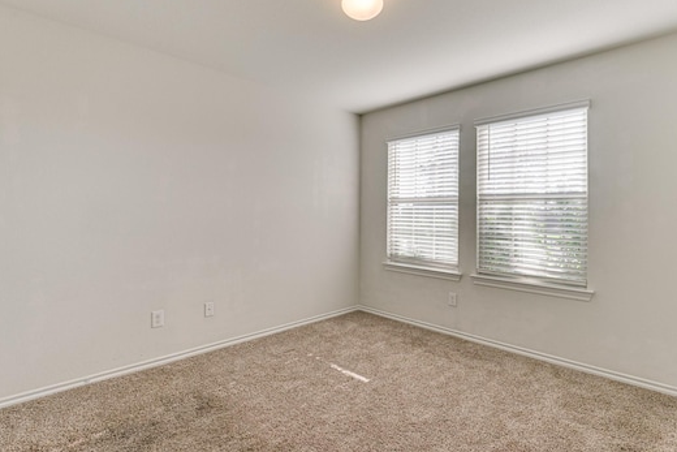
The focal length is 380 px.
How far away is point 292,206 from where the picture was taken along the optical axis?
402 cm

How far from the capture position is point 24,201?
2.48 metres

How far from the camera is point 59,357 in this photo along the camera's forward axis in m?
2.65

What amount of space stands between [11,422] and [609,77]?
452cm

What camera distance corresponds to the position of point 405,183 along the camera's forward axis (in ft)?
14.1

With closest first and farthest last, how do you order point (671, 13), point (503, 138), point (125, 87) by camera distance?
point (671, 13) → point (125, 87) → point (503, 138)

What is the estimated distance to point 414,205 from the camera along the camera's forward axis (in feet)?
13.8

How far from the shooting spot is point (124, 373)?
292 centimetres

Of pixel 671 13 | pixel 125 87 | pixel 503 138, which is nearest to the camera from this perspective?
pixel 671 13

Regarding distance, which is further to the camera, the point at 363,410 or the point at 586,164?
the point at 586,164

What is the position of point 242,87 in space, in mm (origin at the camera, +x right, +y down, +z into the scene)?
(-895, -1303, 3559)

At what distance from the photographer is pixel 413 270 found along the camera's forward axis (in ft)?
13.6

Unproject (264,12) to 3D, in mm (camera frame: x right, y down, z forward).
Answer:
(-459, -1345, 2361)

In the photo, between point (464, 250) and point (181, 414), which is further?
point (464, 250)

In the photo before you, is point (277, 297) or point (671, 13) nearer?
point (671, 13)

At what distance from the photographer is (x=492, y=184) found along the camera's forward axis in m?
3.47

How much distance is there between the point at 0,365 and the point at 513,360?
3.63 metres

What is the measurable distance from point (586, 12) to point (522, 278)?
2.04 m

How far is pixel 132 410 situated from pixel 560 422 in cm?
257

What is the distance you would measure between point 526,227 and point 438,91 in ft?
5.27

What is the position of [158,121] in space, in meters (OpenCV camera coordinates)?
(-1.43, -0.83, 3.04)

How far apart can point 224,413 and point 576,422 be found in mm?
2090

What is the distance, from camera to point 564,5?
7.20ft
